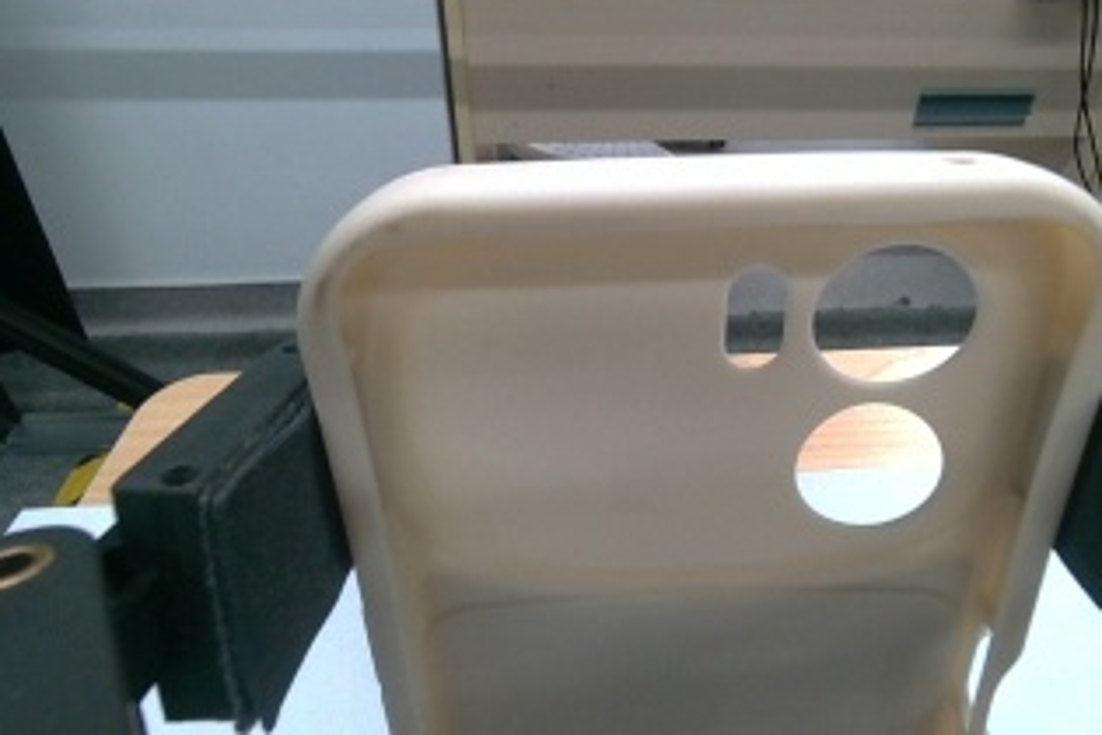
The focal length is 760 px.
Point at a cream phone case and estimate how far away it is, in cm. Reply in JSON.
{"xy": [715, 474], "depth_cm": 8.2}
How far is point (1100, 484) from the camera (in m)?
0.080
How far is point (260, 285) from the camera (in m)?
1.388
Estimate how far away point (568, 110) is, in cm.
130.4
